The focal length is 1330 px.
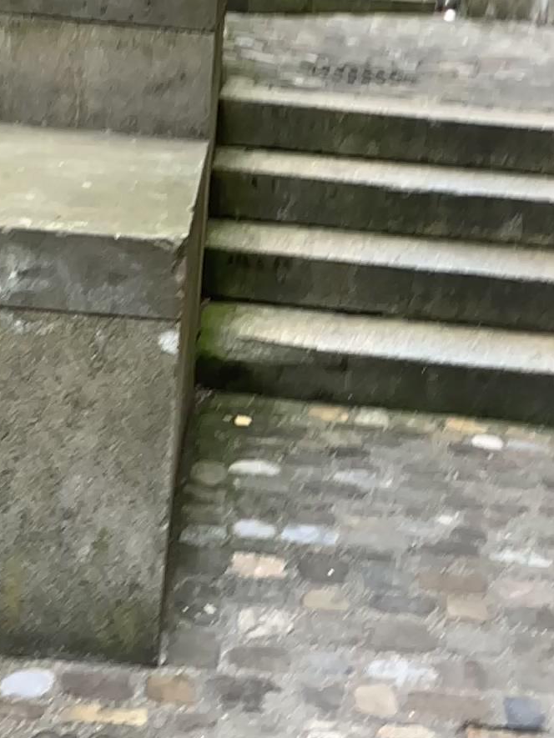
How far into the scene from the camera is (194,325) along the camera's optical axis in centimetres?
330

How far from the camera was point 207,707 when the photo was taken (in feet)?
6.33

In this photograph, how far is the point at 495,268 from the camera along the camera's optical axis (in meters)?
3.49

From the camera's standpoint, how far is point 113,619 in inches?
79.8

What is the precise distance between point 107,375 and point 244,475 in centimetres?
84

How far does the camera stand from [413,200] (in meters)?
3.66

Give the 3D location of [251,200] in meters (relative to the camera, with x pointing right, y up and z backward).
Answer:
(-0.07, 0.46, -3.64)

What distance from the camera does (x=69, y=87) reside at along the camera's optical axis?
2731mm

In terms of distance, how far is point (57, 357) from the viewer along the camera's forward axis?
6.27 ft

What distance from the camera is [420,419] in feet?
10.1

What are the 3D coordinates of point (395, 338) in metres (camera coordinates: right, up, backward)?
(0.29, 0.08, -3.29)

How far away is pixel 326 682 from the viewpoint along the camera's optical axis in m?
2.02

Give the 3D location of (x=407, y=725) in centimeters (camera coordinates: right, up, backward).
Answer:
(19, -51, -193)
